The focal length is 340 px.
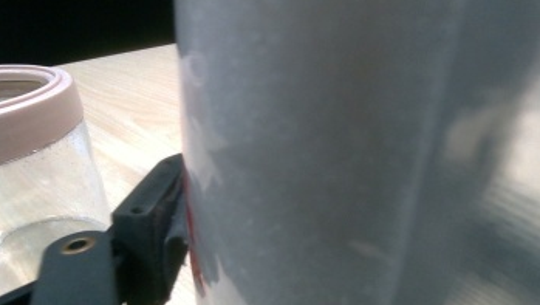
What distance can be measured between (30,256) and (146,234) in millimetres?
102

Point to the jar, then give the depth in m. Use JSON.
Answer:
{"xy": [16, 189], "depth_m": 0.120}

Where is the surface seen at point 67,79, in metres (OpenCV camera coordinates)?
(-0.085, -0.031, 0.141)

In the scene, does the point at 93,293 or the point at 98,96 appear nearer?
the point at 93,293

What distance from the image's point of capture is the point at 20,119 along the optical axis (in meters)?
0.113

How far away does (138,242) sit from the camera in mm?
66

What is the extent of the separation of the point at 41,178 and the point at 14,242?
0.028 meters

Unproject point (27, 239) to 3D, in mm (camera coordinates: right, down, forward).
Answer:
(-95, 34, 131)

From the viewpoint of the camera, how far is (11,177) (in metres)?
0.117

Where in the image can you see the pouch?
[379,150]

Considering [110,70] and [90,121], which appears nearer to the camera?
[90,121]

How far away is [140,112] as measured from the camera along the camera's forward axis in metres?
0.351

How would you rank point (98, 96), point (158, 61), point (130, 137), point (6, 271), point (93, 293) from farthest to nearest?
point (158, 61) → point (98, 96) → point (130, 137) → point (6, 271) → point (93, 293)

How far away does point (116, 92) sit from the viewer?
1.310ft

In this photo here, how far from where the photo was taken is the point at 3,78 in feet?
0.500

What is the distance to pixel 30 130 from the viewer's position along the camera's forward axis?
0.116m

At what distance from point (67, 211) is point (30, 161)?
0.030 metres

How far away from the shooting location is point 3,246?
0.419ft

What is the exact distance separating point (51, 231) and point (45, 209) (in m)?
0.011
